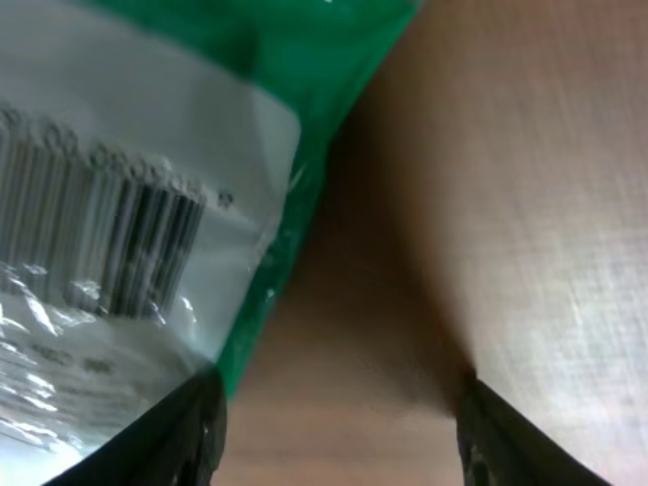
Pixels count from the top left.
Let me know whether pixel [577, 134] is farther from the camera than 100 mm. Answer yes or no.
No.
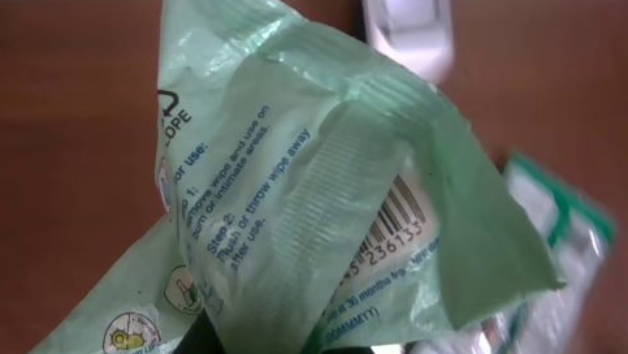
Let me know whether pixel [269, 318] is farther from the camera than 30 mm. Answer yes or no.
Yes.
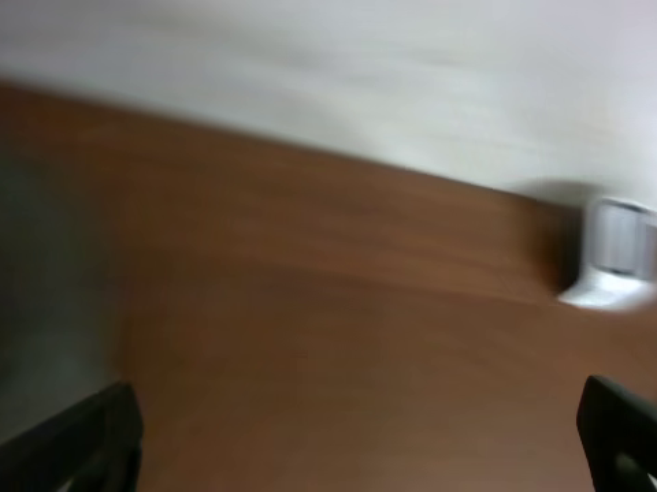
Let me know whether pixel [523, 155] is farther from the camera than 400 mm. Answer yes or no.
Yes.
